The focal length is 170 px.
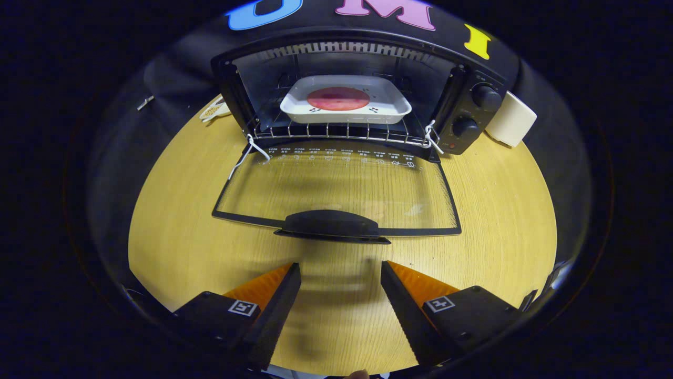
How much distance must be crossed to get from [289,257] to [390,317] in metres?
0.149

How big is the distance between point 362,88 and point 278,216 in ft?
0.795

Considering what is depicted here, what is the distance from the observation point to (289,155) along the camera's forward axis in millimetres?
252

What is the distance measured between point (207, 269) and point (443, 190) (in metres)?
0.373

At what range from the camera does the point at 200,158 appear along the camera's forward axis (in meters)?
0.264

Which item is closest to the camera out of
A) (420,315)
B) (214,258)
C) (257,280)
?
(420,315)

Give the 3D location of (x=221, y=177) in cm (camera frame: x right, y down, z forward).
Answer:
(-20.0, -3.7, 23.8)

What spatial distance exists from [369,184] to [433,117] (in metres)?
0.138

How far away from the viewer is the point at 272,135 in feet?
0.711

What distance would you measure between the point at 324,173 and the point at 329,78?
0.597 ft

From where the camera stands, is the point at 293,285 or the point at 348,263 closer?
the point at 293,285

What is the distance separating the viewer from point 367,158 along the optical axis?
0.248 m

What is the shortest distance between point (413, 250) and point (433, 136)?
17.4cm

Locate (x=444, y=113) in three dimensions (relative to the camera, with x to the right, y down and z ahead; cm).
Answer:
(12.8, -11.8, 16.1)

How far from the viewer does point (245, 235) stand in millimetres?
199

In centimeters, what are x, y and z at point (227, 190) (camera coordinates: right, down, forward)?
(-17.6, -1.0, 22.7)

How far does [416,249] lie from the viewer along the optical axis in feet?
0.617

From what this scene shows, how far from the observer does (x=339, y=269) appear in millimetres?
182

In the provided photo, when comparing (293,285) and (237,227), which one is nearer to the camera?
(293,285)

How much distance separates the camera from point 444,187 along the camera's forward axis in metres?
0.224

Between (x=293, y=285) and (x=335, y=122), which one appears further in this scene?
(x=335, y=122)

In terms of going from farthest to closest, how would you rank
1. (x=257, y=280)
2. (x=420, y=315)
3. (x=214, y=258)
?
(x=214, y=258)
(x=257, y=280)
(x=420, y=315)

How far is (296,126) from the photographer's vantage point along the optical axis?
0.212m
